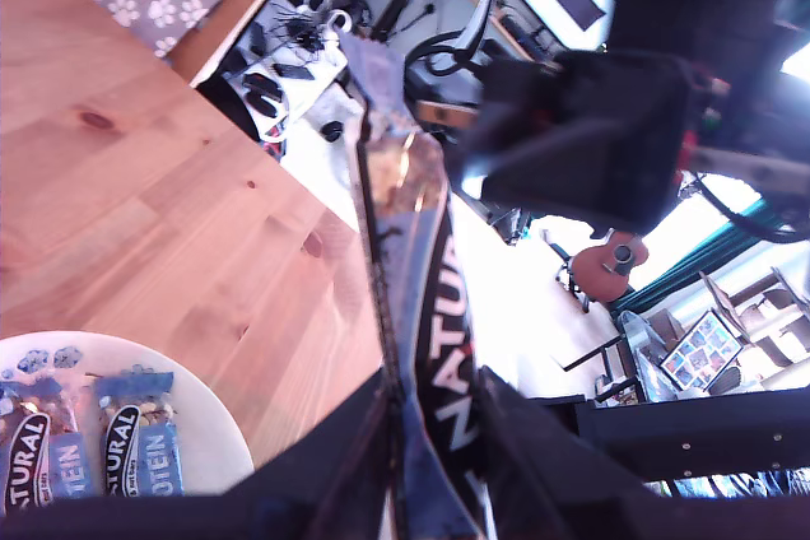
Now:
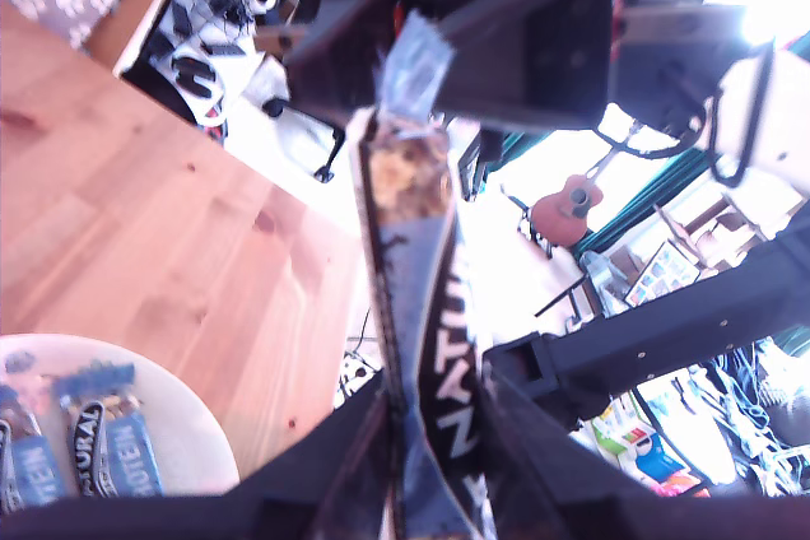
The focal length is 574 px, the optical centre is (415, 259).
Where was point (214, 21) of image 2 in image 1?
[288, 43]
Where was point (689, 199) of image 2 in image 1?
[737, 270]
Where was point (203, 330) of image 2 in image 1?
[241, 346]
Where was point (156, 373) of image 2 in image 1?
[192, 384]
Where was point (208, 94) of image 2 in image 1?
[273, 113]
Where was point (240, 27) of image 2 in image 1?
[312, 52]
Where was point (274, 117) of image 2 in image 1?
[330, 142]
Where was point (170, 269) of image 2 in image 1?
[218, 281]
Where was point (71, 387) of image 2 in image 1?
[112, 389]
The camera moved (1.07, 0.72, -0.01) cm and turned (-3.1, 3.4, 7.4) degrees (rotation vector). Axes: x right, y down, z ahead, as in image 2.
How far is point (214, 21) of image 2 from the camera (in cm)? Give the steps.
Same point in image 1: (288, 43)
Lens distortion: small
With the camera's turn undone = (288, 43) rotated by (3.1, -3.4, -7.4) degrees = (219, 24)
Disparity in x = 219 - 214 = 5 px, too small to triangulate
Depth by eye ≈ 157.7 cm
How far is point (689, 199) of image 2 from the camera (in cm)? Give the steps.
Same point in image 1: (737, 270)
Lens distortion: small
With the camera's turn undone = (737, 270) rotated by (3.1, -3.4, -7.4) degrees = (691, 201)
Disparity in x = 691 - 689 = 2 px, too small to triangulate
Depth by eye ≈ 239.7 cm
